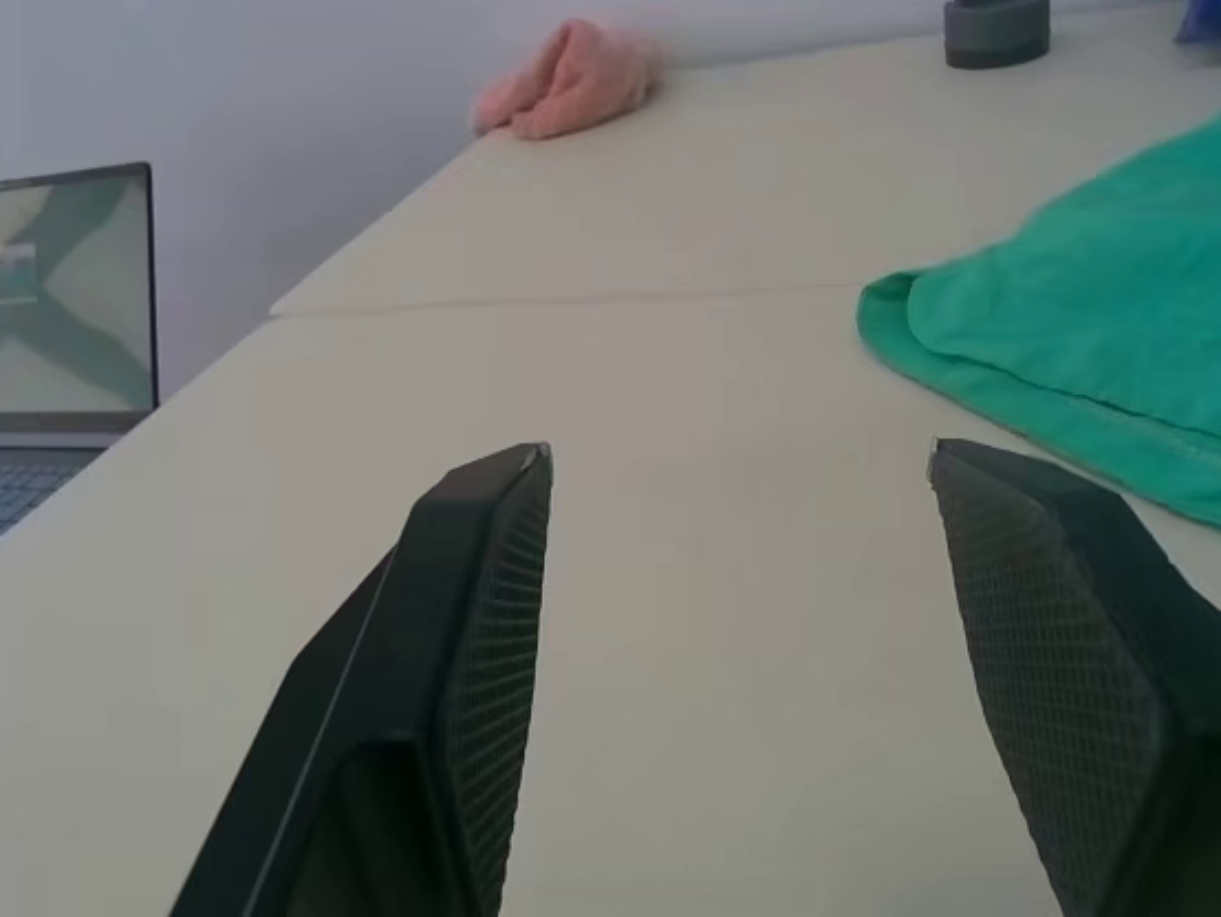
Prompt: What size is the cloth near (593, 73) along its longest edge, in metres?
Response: about 0.149 metres

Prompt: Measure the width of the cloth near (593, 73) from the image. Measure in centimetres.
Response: about 7.0 centimetres

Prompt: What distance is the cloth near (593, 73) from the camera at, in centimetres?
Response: about 59.7 centimetres

